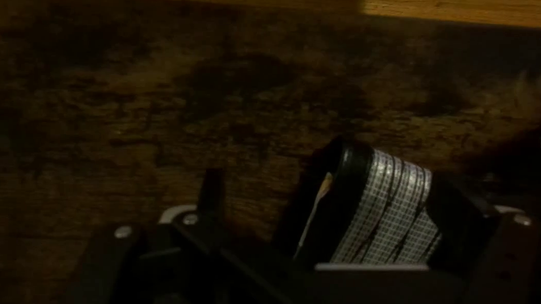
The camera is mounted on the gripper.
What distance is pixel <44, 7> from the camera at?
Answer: About 0.178 m
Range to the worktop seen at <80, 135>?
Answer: About 0.195 m
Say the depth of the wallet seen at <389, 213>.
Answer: About 0.196 m
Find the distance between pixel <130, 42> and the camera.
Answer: About 0.186 m
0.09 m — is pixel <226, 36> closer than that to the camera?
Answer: No
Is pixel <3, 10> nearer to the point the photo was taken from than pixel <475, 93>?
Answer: Yes
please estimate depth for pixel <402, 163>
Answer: About 0.200 m
